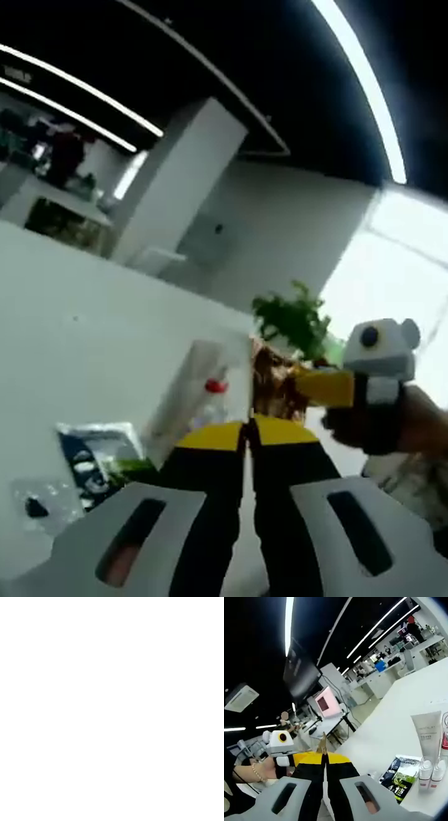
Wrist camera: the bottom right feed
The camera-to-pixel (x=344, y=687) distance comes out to 4.0 m.
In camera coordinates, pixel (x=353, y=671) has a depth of 5.4 m.
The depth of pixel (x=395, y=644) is 3.8 m.
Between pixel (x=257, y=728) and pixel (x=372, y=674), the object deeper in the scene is pixel (x=257, y=728).
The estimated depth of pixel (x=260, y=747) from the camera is 4.3 m.
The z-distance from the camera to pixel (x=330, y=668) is 4.7 m.
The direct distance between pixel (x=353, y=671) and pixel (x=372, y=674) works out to 2.2 m.
